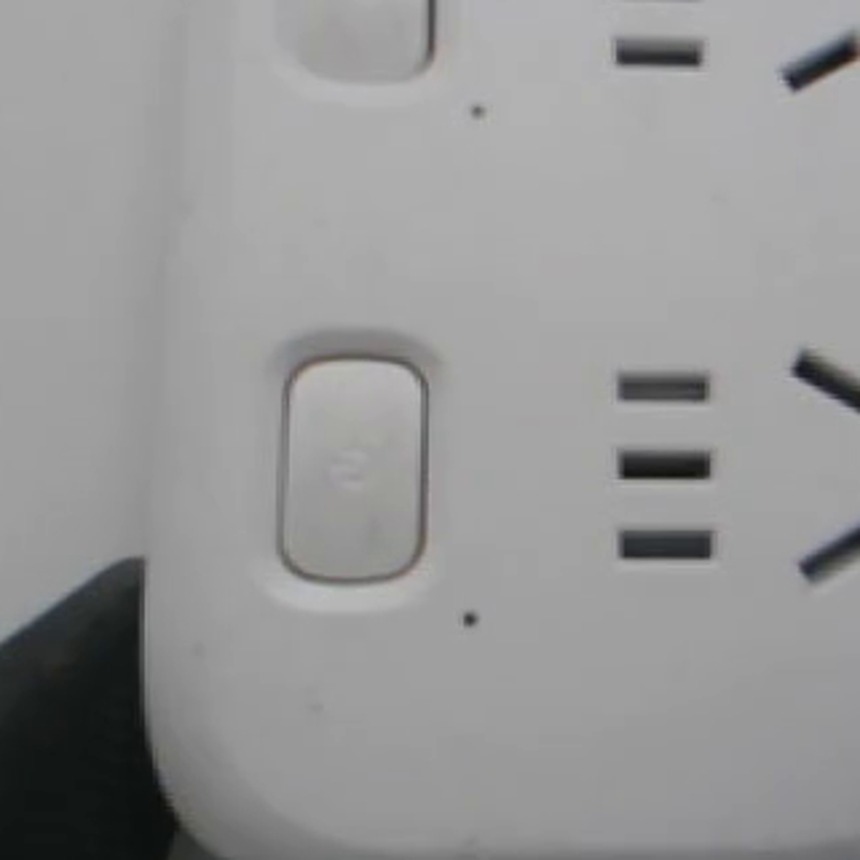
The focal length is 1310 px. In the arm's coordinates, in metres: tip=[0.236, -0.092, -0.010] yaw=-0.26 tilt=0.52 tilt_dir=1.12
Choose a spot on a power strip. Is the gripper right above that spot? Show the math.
Power strip: at (590, 561)
Spot straight below the gripper: (594, 718)
Gap right in the picture ≈ -0.004 m
Gap up in the picture ≈ 0.014 m
Picture right, in the arm's axes = (cos(yaw), sin(yaw)) = (cos(-0.26), sin(-0.26)) = (0.966, -0.257)
Picture up, in the arm's axes = (-sin(yaw), cos(yaw)) = (0.257, 0.966)
Move = gap right × picture right + gap up × picture up = -0.004 × (0.966, -0.257) + 0.014 × (0.257, 0.966) = (0.000, 0.015) m
Target = tip + move = (0.236, -0.092) + (0.000, 0.015) = (0.236, -0.077) m
Distance to move = √(0.000² + 0.015²) = 0.015 m
Lined up (within 0.02 m)? 0.015 < 0.02, so yes
